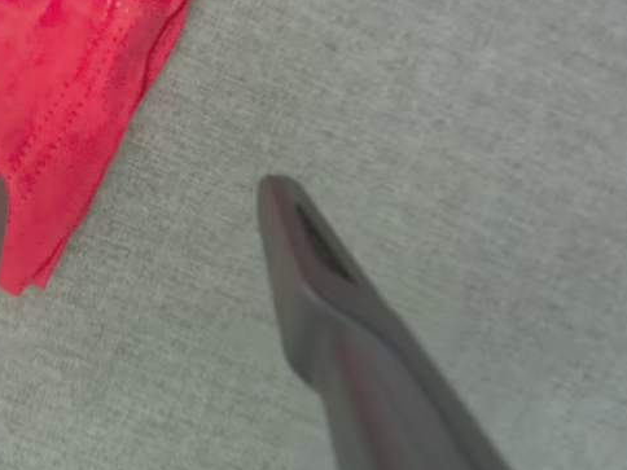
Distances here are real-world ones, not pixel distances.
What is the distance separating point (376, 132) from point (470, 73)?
0.03 metres

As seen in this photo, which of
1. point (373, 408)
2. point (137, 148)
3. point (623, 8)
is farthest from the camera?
point (623, 8)

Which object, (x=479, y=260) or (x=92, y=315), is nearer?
(x=92, y=315)

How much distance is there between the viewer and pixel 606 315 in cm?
20.1

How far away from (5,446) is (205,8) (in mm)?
128

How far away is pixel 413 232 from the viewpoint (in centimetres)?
17.8

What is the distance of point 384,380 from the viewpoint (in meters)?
0.08

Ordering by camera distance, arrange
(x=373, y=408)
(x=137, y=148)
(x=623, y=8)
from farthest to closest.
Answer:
(x=623, y=8) → (x=137, y=148) → (x=373, y=408)

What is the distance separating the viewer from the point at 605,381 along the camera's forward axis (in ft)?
0.68

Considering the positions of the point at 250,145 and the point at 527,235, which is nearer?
the point at 250,145

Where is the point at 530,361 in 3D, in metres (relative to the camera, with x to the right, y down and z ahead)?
(0.056, 0.033, 0.198)

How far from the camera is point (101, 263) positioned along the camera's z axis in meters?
0.16

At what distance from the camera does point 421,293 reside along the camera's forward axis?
0.599 ft

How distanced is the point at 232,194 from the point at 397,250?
0.04m

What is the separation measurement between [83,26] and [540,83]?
11.6 centimetres

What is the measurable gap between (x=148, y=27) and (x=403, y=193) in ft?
0.25

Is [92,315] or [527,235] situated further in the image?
[527,235]

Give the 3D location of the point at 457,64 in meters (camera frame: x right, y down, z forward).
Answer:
(0.035, -0.043, 0.170)

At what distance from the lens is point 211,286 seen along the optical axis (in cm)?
16.6

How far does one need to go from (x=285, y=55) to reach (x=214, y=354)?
7.9cm

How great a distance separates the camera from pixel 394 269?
0.18 metres

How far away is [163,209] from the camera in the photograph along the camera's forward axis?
0.16 meters

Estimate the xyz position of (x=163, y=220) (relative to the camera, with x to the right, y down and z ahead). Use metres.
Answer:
(-0.037, -0.003, 0.158)
